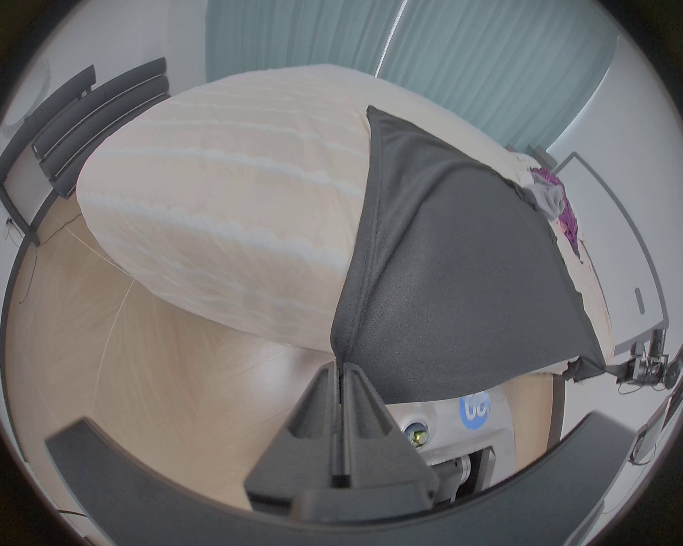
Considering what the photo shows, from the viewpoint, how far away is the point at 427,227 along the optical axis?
173 mm

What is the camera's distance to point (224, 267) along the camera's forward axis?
15.9 centimetres

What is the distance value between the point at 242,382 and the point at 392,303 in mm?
483

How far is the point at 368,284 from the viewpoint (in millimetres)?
141

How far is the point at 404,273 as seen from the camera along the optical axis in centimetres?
15.6

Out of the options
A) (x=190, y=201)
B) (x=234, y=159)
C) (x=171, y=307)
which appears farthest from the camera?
(x=171, y=307)

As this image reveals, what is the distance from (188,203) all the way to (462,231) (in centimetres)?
28.2

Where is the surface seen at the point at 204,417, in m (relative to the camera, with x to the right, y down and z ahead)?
(-0.359, 0.380, 0.332)

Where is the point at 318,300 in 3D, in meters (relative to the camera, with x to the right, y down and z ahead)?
(-0.022, 0.027, 0.176)

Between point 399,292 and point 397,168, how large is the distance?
0.15 m

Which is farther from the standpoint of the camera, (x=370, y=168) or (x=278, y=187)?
(x=370, y=168)

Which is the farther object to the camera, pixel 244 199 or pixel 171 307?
pixel 171 307

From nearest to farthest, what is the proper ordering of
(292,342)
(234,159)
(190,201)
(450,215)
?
(190,201) → (234,159) → (450,215) → (292,342)

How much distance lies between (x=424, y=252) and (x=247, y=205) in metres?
0.16

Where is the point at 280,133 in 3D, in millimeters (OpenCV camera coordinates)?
(-73, -170, 186)

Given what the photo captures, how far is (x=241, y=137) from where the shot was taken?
0.551 ft

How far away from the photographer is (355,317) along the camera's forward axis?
13.0 centimetres

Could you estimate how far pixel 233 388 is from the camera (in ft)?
1.30

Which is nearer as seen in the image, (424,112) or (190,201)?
(190,201)

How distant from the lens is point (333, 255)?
14.3cm

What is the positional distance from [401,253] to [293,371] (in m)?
0.45

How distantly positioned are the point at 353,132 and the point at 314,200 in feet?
0.56

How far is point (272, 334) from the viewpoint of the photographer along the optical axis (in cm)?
33.1
